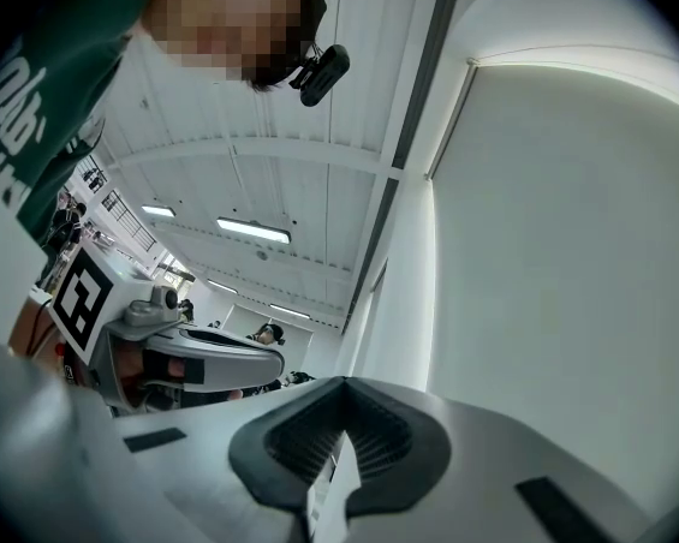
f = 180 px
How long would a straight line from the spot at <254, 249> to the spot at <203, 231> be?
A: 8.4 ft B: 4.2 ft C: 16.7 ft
B
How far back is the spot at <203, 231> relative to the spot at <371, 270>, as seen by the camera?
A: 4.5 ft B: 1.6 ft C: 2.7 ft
C
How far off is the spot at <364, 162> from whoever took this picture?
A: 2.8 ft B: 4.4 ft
B
